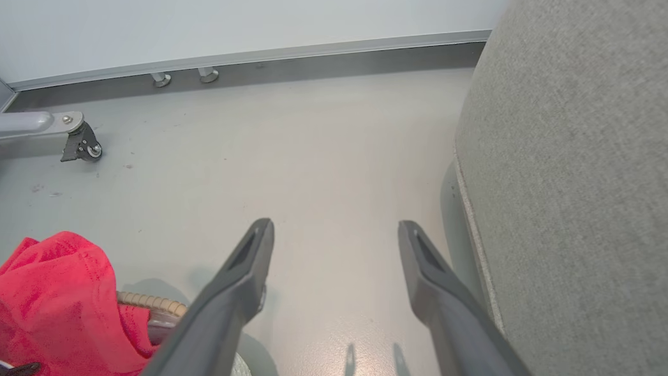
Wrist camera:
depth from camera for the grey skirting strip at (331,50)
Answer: The camera sees the grey skirting strip at (331,50) at a depth of 53.8cm.
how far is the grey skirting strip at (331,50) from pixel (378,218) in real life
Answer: The estimated distance from the grey skirting strip at (331,50) to pixel (378,218) is 30.2cm.
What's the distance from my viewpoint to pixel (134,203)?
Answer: Pixel (134,203) sits 48.4cm from the camera.
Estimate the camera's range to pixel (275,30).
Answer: The picture puts pixel (275,30) at a depth of 50.8cm.
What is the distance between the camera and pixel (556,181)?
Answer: In camera coordinates, pixel (556,181) has a depth of 16.6cm.
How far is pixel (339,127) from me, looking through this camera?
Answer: The distance from the camera to pixel (339,127) is 52.7cm.
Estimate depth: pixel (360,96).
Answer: The estimated depth of pixel (360,96) from the camera is 56.3cm.
